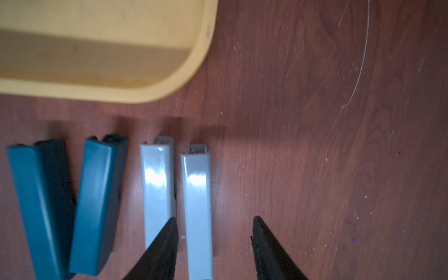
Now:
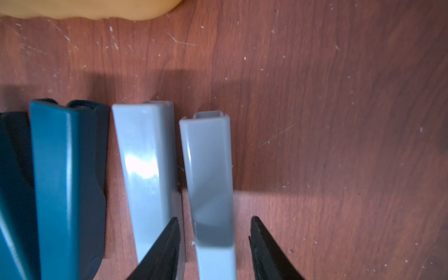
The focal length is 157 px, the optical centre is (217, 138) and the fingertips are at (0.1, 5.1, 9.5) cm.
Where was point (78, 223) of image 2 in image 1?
[104, 221]
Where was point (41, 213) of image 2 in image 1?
[79, 213]
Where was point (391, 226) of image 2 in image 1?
[314, 222]
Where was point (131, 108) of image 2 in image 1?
[152, 147]
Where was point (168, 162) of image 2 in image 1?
[171, 178]
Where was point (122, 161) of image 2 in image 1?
[143, 179]
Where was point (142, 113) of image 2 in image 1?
[159, 150]
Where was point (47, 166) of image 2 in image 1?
[90, 181]
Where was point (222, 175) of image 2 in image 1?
[205, 187]
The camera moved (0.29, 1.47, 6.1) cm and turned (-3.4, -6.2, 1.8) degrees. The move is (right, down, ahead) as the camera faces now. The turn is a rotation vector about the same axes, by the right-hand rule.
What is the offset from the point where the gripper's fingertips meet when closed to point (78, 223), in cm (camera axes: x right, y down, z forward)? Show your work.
Same point in image 1: (104, 221)
Lens distortion: small
Without the rotation = (104, 221) rotated by (3.4, 6.2, -1.8) degrees = (133, 207)
Disparity in x = 133 - 78 = 55 px
Pixels from centre = 133 - 217 = -84 px
Depth = (focal length · move right - pixels from centre · move ahead) / disparity = (157 · 0.29 - (-84) · 6.1) / 55 = (45.53 - (-512.4)) / 55 = 557.93 / 55 = 10.1 cm
Right of the camera ≈ -9.0 cm
Down from the camera ≈ 5.1 cm
Offset = (right, down, depth) - fingertips = (-9.0, 5.1, 10.1) - (0.1, 5.1, 9.5) = (-9.1, 0.0, 0.6) cm
Is that point where the fingertips would close? no
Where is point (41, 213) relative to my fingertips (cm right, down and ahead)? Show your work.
Same point in image 1: (79, 213)
Lens distortion: small
Without the rotation = (79, 213) rotated by (3.4, 6.2, -1.8) degrees = (111, 200)
Disparity in x = 111 - 41 = 70 px
Pixels from centre = 111 - 217 = -106 px
Depth = (focal length · move right - pixels from centre · move ahead) / disparity = (157 · 0.29 - (-106) · 6.1) / 70 = (45.53 - (-646.6)) / 70 = 692.13 / 70 = 9.9 cm
Right of the camera ≈ -11.1 cm
Down from the camera ≈ 4.4 cm
Offset = (right, down, depth) - fingertips = (-11.1, 4.4, 9.9) - (0.1, 5.1, 9.5) = (-11.2, -0.7, 0.4) cm
Is that point where the fingertips would close? no
